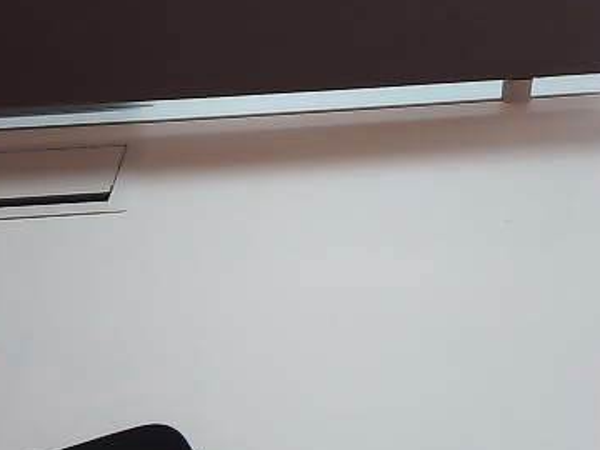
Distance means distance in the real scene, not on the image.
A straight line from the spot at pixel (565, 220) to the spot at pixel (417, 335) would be 15.3 cm long.
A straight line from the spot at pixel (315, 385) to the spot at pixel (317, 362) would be 1.6 cm long.
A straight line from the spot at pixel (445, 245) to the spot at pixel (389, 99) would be 25.1 cm long.
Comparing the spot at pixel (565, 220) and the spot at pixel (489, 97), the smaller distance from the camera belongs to the spot at pixel (565, 220).
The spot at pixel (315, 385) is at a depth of 34.2 cm.
